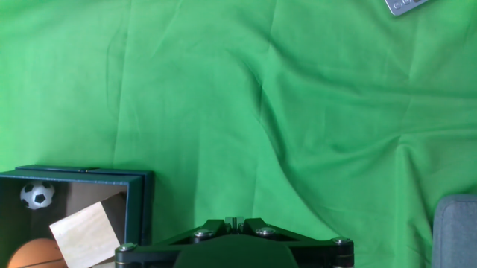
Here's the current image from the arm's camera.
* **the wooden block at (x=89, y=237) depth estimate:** 35.6 centimetres.
